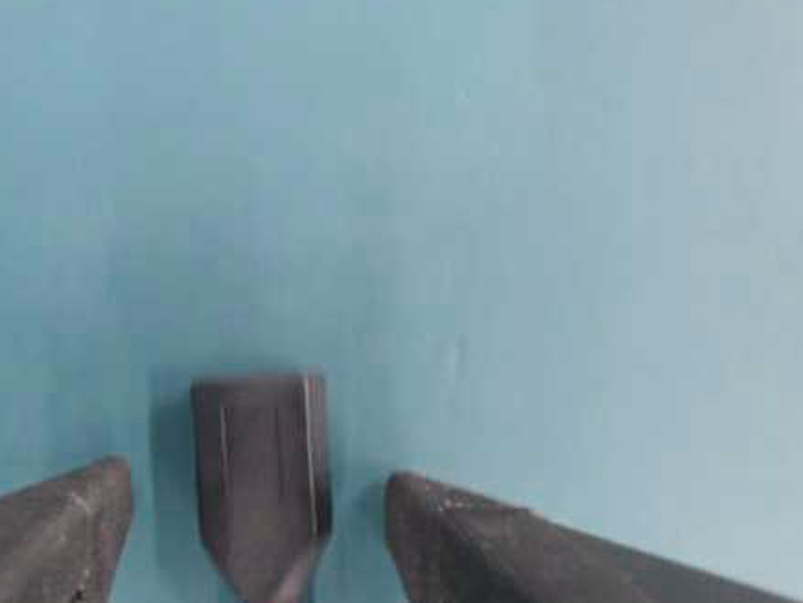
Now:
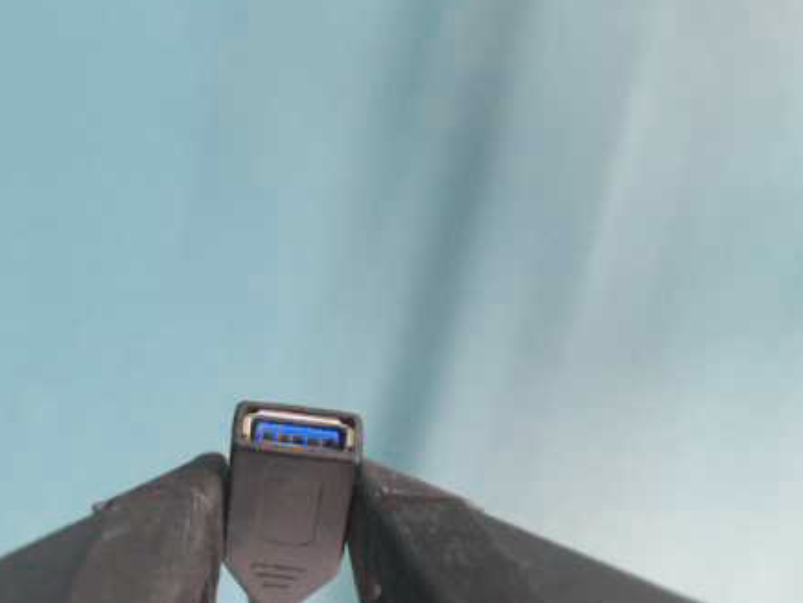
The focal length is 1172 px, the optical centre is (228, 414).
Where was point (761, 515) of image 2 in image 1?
out of view
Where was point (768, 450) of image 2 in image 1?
out of view
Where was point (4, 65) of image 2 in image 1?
out of view
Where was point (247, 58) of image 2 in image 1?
out of view
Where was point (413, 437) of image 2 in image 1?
out of view
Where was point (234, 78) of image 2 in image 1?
out of view
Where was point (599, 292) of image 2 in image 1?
out of view
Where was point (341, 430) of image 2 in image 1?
moved
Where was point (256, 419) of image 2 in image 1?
moved
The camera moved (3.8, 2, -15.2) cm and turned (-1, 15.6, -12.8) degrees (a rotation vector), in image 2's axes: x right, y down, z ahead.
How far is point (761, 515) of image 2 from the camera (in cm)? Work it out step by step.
In image 1: out of view, so can't triangulate
Estimated depth: about 38.2 cm
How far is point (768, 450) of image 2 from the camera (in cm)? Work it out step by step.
In image 1: out of view, so can't triangulate
Estimated depth: about 37.9 cm
